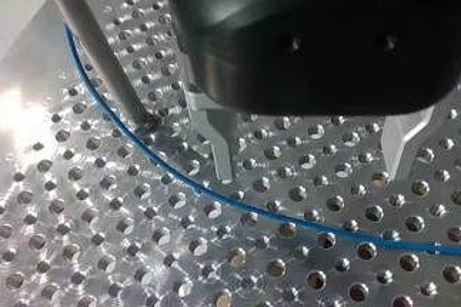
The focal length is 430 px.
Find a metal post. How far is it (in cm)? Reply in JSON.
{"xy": [124, 96], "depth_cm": 22.4}
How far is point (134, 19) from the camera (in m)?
0.295
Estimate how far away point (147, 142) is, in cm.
24.7
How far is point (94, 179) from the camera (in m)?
0.237
